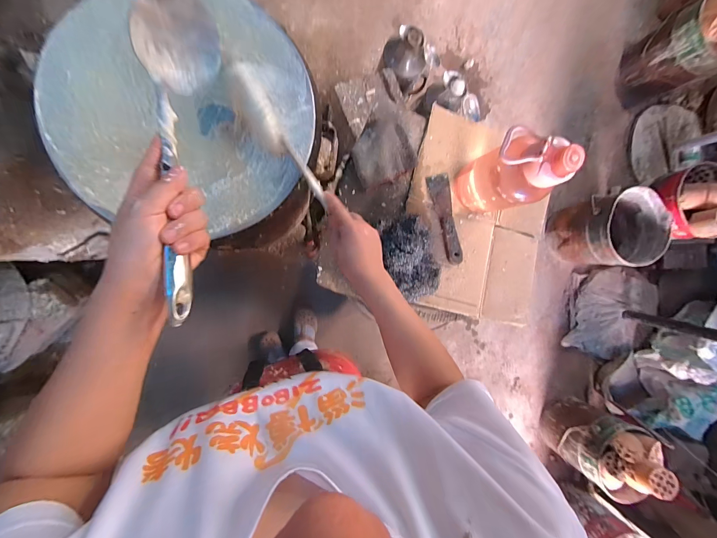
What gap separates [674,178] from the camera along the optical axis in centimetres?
134.1

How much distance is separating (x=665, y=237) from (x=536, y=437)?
1040mm

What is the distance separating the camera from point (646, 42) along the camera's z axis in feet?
5.05

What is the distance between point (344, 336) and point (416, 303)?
0.78 m

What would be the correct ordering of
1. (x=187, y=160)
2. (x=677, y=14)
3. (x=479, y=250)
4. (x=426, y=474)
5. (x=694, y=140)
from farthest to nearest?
(x=694, y=140) → (x=677, y=14) → (x=479, y=250) → (x=187, y=160) → (x=426, y=474)

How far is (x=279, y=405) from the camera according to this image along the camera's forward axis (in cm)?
33.0

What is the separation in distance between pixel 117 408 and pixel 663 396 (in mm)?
2036

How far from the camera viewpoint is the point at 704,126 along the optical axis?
1.75 metres

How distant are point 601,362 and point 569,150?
5.061 ft

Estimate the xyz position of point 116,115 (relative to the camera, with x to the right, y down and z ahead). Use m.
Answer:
(-0.341, -0.216, 0.452)

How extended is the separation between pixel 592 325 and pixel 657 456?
1.742ft

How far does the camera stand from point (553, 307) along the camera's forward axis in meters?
1.55

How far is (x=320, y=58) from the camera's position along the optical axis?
4.415 feet

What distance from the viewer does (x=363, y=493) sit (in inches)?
9.13

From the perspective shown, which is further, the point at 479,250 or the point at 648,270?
the point at 648,270

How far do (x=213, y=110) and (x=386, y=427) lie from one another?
1.568 ft

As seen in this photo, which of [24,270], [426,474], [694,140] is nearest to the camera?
[426,474]

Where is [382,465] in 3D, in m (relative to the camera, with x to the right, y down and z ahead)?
(0.019, 0.153, 0.250)

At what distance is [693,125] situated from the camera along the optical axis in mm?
1615

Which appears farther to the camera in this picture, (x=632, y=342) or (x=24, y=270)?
(x=632, y=342)

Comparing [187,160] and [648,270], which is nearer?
[187,160]

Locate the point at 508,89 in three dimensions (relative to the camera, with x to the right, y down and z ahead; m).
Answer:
(0.724, -0.866, 1.547)

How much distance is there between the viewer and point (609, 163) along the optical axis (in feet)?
5.33
